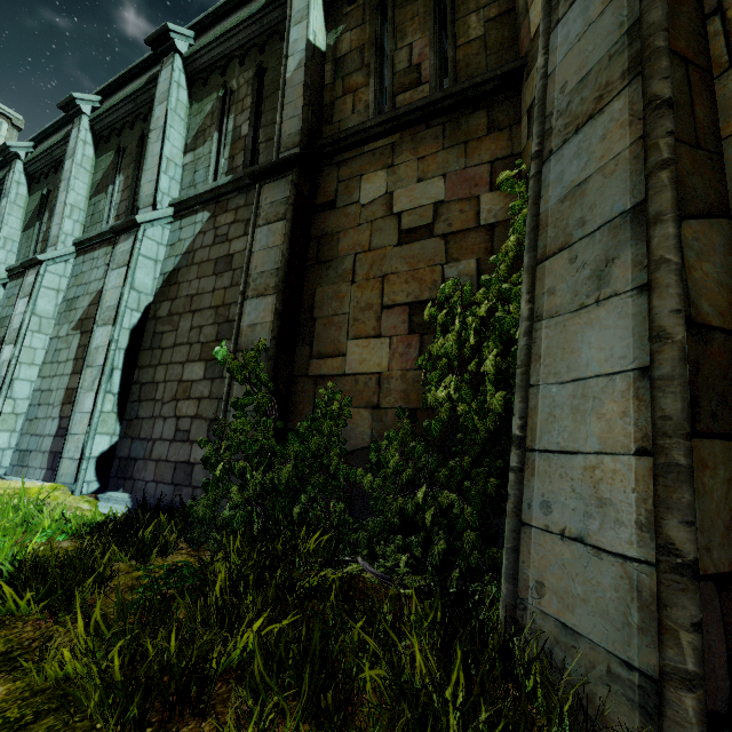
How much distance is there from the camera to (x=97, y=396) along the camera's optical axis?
19.9ft

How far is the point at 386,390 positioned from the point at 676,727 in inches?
131

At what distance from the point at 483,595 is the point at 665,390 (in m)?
2.05

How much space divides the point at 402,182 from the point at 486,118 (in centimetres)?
129

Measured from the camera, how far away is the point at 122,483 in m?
5.95

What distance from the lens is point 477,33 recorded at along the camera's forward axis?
201 inches

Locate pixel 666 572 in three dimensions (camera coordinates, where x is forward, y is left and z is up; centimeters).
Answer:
(133, -109, -75)

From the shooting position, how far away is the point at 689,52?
2.11 m

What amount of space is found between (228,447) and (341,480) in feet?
4.43

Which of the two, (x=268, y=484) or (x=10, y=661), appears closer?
(x=10, y=661)

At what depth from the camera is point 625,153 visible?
193 centimetres

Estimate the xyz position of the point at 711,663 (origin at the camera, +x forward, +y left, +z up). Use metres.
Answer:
(1.38, -1.31, -1.13)

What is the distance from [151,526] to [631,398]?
4455 mm

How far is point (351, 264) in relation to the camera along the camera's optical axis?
5.07 m

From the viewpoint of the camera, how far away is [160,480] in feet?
18.3

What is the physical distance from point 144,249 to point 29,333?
12.8ft

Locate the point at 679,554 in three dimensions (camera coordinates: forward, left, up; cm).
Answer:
(131, -112, -67)

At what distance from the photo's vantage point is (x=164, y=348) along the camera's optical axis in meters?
6.45

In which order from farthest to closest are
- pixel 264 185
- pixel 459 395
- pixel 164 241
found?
pixel 164 241, pixel 264 185, pixel 459 395

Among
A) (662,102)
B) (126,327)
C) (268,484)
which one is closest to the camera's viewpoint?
(662,102)

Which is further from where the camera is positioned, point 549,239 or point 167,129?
point 167,129

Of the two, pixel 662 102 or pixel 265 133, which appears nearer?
pixel 662 102

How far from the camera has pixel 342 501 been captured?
12.5 feet
